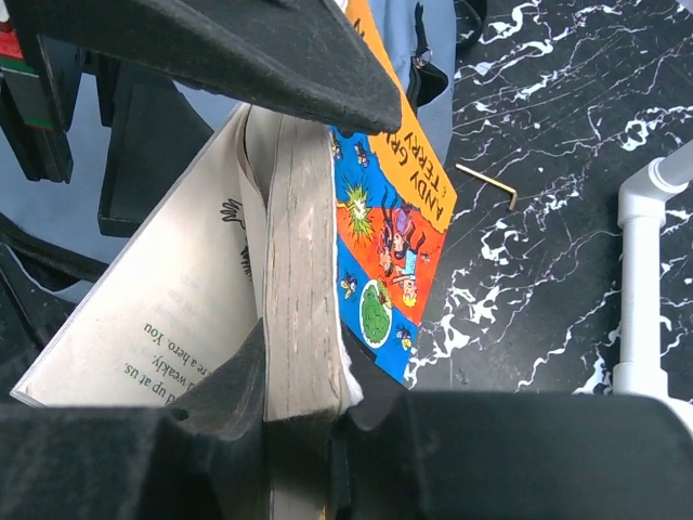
<question>From point 689,31, how far is point 297,248? (in mm) Return JSON.</question>
<answer>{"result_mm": 625}</answer>
<question>What is the distance between the camera and point 601,281? (in mm) Return JSON.</question>
<answer>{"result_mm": 418}</answer>
<question>Compute the norm of the vector from point 437,324 to point 470,34. (in mm) Return JSON.</question>
<answer>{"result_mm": 312}</answer>
<question>How far is point 601,281 located from point 280,231? (in mm) Return JSON.</question>
<answer>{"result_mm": 383}</answer>
<question>Find the depth of point 25,47. (in mm) Return JSON.</question>
<answer>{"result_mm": 87}</answer>
<question>Find the distance between point 437,324 and the camera. (in mm) Return JSON.</question>
<answer>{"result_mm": 384}</answer>
